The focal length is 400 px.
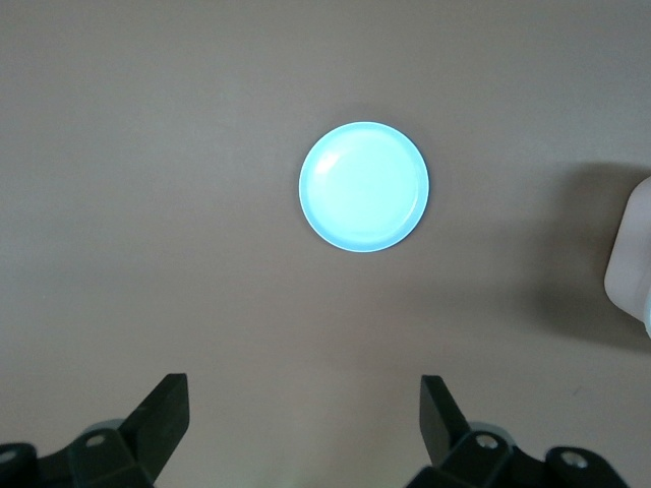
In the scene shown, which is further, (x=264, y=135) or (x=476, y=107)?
(x=264, y=135)

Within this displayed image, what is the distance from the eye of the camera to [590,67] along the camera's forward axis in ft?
1.717

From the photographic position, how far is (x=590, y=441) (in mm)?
605

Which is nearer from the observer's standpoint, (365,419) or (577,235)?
(577,235)

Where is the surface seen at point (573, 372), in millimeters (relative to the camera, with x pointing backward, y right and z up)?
(-591, 370, -188)

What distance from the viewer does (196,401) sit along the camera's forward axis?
2.206ft

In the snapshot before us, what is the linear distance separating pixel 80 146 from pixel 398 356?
1.981 ft

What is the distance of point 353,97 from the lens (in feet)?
1.853

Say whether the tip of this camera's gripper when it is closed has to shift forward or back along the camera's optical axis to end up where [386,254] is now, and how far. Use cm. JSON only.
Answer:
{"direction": "forward", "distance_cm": 43.1}

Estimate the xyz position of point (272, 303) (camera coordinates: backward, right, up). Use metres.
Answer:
(-0.628, -0.090, -0.088)

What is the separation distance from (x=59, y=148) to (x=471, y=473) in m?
0.742

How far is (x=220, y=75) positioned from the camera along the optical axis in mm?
581

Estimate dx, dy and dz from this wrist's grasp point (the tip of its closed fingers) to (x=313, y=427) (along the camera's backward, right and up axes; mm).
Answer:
(-491, -15, -237)

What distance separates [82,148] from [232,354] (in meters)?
0.408

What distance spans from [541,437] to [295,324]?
42.6 cm

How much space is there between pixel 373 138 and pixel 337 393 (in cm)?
40.4

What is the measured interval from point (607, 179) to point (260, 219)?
0.499m

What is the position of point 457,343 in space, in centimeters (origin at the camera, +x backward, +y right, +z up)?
(-60.5, 19.8, -14.6)

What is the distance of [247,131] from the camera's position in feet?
1.934

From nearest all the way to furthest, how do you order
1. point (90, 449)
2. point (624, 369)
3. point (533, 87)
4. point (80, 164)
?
1. point (90, 449)
2. point (533, 87)
3. point (624, 369)
4. point (80, 164)

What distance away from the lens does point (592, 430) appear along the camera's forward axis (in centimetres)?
60.2

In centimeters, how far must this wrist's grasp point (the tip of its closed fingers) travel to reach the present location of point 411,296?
45.8

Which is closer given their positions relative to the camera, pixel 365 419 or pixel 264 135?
pixel 264 135

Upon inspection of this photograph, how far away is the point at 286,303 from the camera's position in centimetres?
62.6

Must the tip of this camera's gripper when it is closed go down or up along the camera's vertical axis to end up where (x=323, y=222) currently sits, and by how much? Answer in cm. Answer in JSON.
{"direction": "up", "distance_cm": 10.2}

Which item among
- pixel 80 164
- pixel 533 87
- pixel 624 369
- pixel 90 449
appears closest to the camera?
pixel 90 449

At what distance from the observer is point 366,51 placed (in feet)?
1.813
